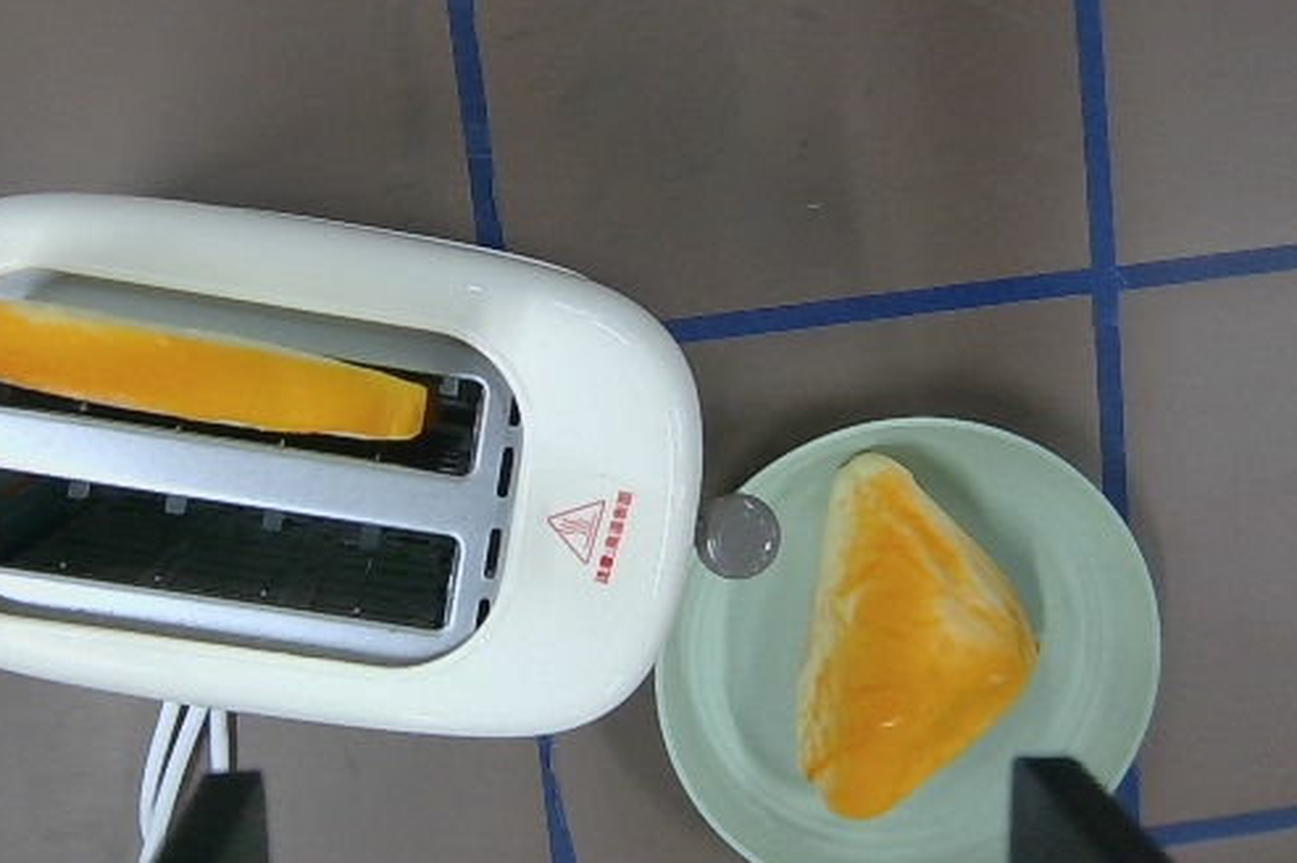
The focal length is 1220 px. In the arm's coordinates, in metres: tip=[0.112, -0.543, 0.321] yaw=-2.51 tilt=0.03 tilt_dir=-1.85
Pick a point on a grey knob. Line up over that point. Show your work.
Grey knob: at (737, 540)
Spot straight below the gripper: (575, 525)
Offset right in the image ~ 0.047 m
Offset up in the image ~ -0.010 m
Image right, in the arm's axes = (cos(yaw), sin(yaw)) = (cos(-2.51), sin(-2.51)) = (-0.807, -0.590)
Image up, in the arm's axes = (-sin(yaw), cos(yaw)) = (0.590, -0.807)
Move = offset right * image right + offset up * image up = 0.047 * (-0.807, -0.590) + (-0.010) * (0.590, -0.807) = (-0.044, -0.020) m
New position = tip + move = (0.112, -0.543) + (-0.044, -0.020) = (0.068, -0.563) m
Distance to move = sqrt((-0.044)**2 + (-0.020)**2) = 0.048 m
Already lined up (within 0.02 m)? 0.048 >= 0.02, so no
